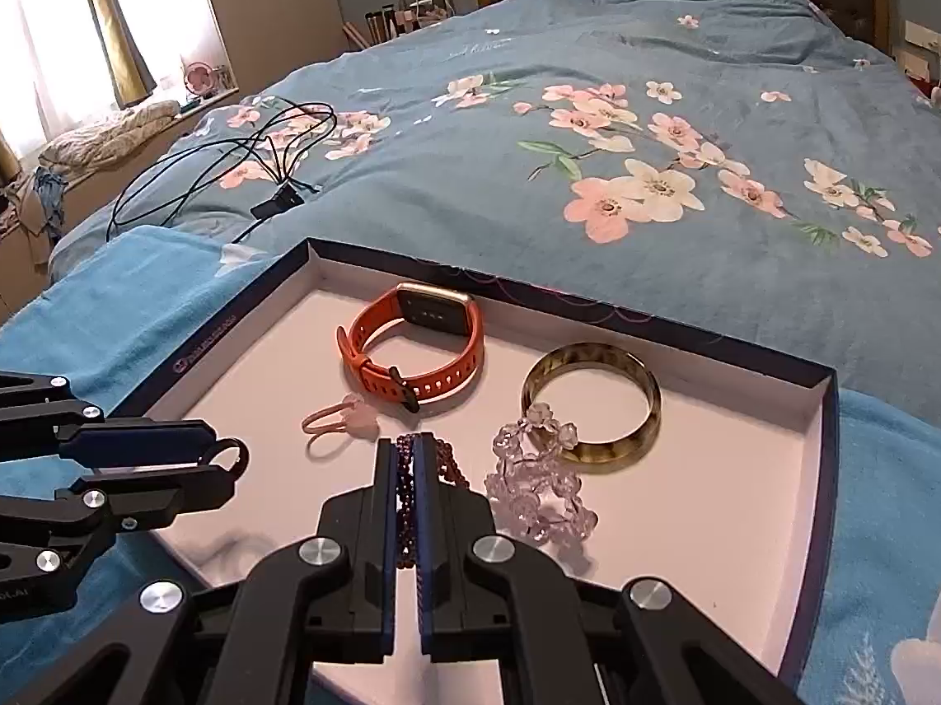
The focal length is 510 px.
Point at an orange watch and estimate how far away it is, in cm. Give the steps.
Location: (431, 306)
Endpoints: (359, 382), (476, 304)
Apparent size = √((476 - 359)² + (382 - 304)²) = 141 px
Real size ≈ 6.6 cm
Depth = focal length × real size / apparent size = 510 × 6.6 / 141 = 23.9 cm
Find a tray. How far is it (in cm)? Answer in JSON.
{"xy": [724, 511], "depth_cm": 15.7}
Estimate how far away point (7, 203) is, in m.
1.555
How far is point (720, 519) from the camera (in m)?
0.155
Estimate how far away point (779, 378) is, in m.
0.171
